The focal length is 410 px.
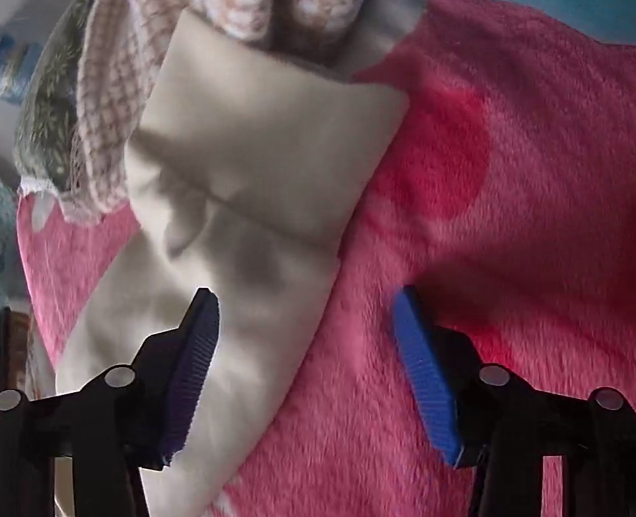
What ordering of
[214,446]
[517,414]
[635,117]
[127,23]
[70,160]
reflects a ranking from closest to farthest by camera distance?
[517,414] < [635,117] < [214,446] < [127,23] < [70,160]

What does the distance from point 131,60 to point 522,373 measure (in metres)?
0.284

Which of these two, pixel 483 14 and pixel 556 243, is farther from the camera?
pixel 483 14

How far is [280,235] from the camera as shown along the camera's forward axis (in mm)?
144

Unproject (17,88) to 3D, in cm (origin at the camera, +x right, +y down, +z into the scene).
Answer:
(-112.2, -58.3, 110.1)

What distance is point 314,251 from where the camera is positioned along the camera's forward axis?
0.141 metres

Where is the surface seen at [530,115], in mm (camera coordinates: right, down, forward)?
(68, -43, 111)

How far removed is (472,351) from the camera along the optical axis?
91mm

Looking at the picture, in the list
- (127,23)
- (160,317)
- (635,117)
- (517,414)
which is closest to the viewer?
(517,414)

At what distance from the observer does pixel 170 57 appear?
15.8 centimetres

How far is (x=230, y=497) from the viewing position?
0.144 m

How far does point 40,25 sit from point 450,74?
5.887ft

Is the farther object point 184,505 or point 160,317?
point 160,317

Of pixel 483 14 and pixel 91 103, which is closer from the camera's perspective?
pixel 483 14

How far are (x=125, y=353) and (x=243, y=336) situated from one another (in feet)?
0.313

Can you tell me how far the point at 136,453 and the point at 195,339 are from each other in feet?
0.133

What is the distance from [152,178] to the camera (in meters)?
0.166

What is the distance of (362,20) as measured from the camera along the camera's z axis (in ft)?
0.533

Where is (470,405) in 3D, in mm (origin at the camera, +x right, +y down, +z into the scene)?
(31, 31, 77)

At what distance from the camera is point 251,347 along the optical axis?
14.1 cm

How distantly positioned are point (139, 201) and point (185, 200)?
0.031m

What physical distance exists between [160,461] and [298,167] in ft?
0.356

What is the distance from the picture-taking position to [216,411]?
0.482 feet
